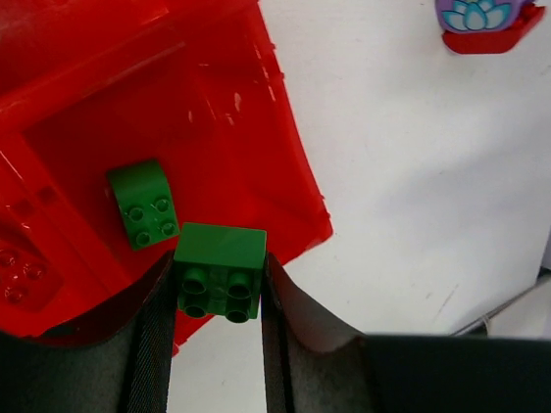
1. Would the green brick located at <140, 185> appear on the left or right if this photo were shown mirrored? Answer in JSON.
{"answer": "right"}
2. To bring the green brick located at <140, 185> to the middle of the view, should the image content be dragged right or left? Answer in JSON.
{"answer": "right"}
